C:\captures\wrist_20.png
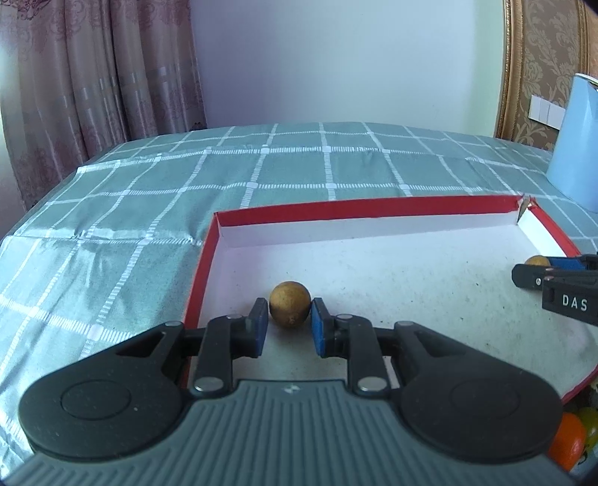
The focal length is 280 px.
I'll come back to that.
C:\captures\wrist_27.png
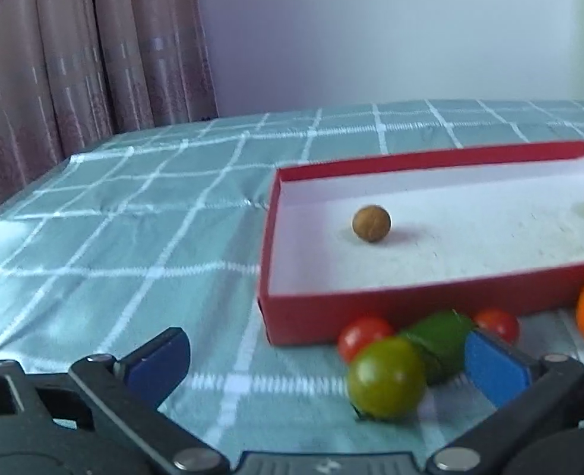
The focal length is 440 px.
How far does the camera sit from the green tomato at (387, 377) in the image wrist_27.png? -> 169 millimetres.
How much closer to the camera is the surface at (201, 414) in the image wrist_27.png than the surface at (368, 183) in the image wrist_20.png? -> 122 millimetres.
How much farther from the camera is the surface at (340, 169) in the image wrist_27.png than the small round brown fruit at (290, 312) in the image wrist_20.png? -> 234 millimetres.
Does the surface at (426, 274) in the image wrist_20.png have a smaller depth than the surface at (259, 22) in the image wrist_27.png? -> Yes.
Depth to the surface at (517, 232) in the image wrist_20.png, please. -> 225 millimetres.
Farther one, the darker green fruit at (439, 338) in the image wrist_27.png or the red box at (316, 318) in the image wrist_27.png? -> The red box.
